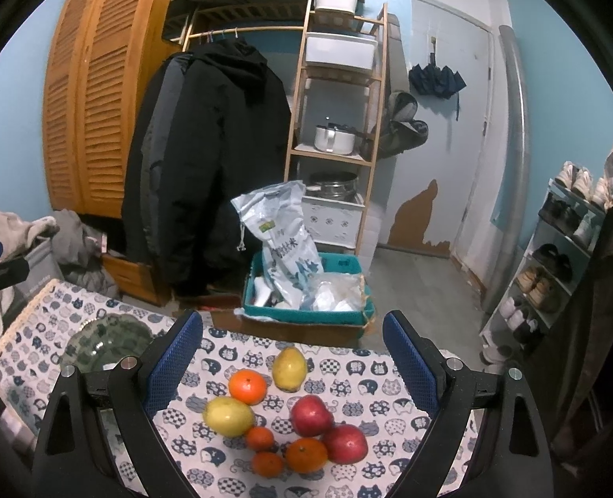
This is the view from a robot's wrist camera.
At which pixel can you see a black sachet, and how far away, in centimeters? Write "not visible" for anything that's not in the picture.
not visible

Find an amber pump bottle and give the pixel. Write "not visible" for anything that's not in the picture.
not visible

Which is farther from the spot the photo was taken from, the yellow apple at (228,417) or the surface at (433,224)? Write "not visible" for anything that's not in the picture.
the surface at (433,224)

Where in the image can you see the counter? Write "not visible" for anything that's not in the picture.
(233,355)

